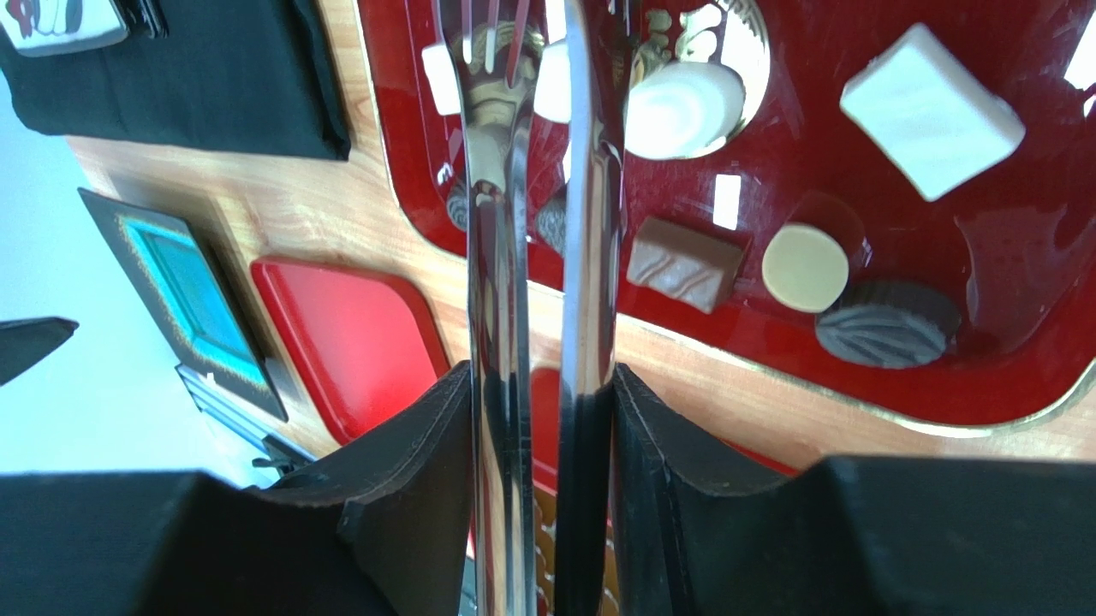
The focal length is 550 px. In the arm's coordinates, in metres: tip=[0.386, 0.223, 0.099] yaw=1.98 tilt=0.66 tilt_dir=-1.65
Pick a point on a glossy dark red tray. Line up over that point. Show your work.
Glossy dark red tray: at (995, 245)
Spot straight below the gripper: (641, 273)
Error right in the image ≈ 0.091 m
Error up in the image ≈ 0.030 m
Image right, in the arm's axes = (cos(yaw), sin(yaw)) = (cos(1.98), sin(1.98)) = (-0.398, 0.917)
Image up, in the arm's axes = (-sin(yaw), cos(yaw)) = (-0.917, -0.398)
Move = error right × image right + error up × image up = 0.091 × (-0.398, 0.917) + 0.030 × (-0.917, -0.398) = (-0.064, 0.072) m
Target = tip + move = (0.386, 0.223) + (-0.064, 0.072) = (0.322, 0.295) m
Distance to move = √((-0.064)² + 0.072²) = 0.096 m
Lined up already (within 0.02 m)? 0.096 ≥ 0.02, so no
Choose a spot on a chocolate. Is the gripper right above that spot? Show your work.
Chocolate: at (682, 263)
Spot straight below the gripper: (641, 273)
Error right in the image ≈ 0.015 m
Error up in the image ≈ 0.009 m
Image right, in the arm's axes = (cos(yaw), sin(yaw)) = (cos(1.98), sin(1.98)) = (-0.398, 0.917)
Image up, in the arm's axes = (-sin(yaw), cos(yaw)) = (-0.917, -0.398)
Move = error right × image right + error up × image up = 0.015 × (-0.398, 0.917) + 0.009 × (-0.917, -0.398) = (-0.014, 0.010) m
Target = tip + move = (0.386, 0.223) + (-0.014, 0.010) = (0.372, 0.233) m
Distance to move = √((-0.014)² + 0.010²) = 0.017 m
Lined up (within 0.02 m)? 0.017 < 0.02, so yes
